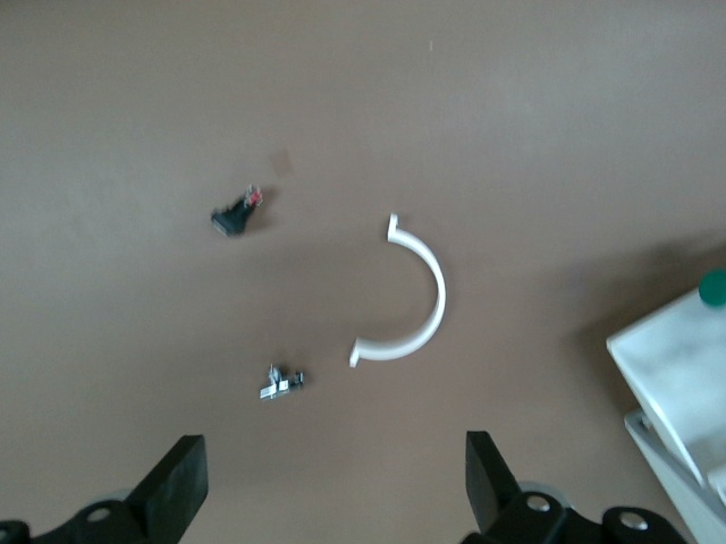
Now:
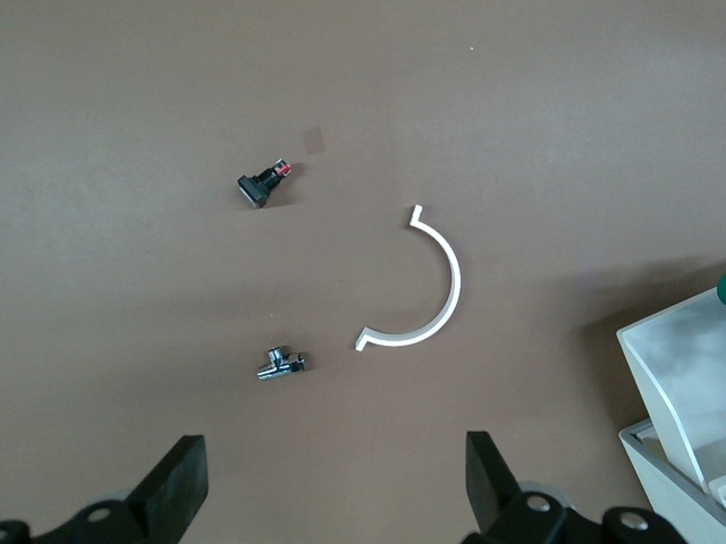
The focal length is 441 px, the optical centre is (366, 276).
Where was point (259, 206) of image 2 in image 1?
[237, 236]
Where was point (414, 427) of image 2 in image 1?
[417, 431]
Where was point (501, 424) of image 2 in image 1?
[502, 422]
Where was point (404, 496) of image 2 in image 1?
[415, 495]
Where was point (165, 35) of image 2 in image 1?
[122, 76]
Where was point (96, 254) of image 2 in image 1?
[94, 296]
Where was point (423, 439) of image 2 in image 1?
[427, 441]
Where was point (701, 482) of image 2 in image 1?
[697, 476]
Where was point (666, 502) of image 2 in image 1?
[674, 491]
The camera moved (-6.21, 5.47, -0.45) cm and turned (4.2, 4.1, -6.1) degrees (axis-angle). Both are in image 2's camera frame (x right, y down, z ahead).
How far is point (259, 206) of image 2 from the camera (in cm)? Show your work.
Match in image 1: (237, 236)
Lens distortion: small
With the camera's turn undone = (237, 236) rotated by (-4.2, -4.1, 6.1) degrees = (206, 252)
Disparity in x = 206 - 259 = -53 px
Pixels from centre = 206 - 366 = -160 px
Depth = (focal length × move right - pixels from centre × move ahead) / disparity = (441 × (-6.21) - (-160) × (-0.45)) / (-53) = (-2738.61 - 72) / (-53) = -2810.61 / (-53) = 53.0 cm
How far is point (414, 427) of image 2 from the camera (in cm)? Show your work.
Match in image 1: (417, 431)
Lens distortion: small
With the camera's turn undone = (417, 431) rotated by (-4.2, -4.1, 6.1) degrees = (367, 471)
Disparity in x = 367 - 414 = -47 px
Pixels from centre = 367 - 366 = 1 px
Depth = (focal length × move right - pixels from centre × move ahead) / disparity = (441 × (-6.21) - 1 × (-0.45)) / (-47) = (-2738.61 - (-0.45)) / (-47) = -2738.16 / (-47) = 58.3 cm
